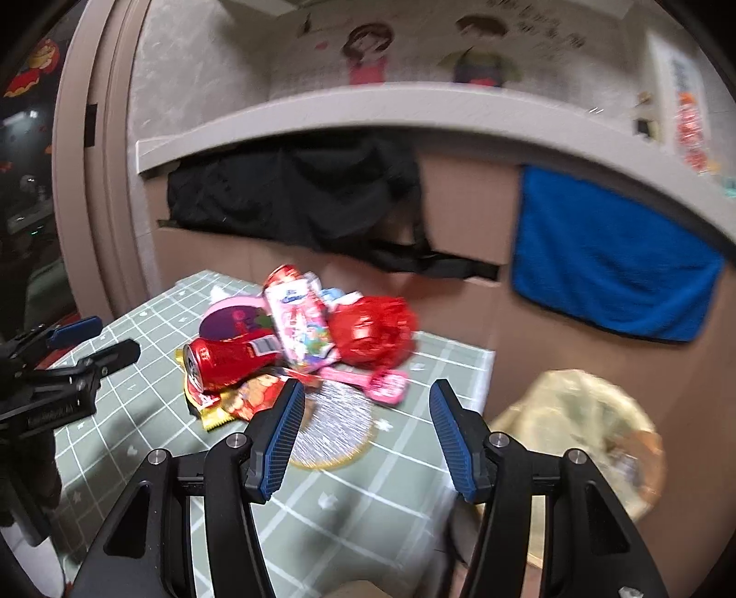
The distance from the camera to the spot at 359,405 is 10.6 inches.
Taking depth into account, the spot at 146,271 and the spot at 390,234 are 31.8 inches apart.
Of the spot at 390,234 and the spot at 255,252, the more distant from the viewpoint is the spot at 255,252.
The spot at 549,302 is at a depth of 11.9 inches.
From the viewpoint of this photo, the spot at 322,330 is 13.2 inches away.
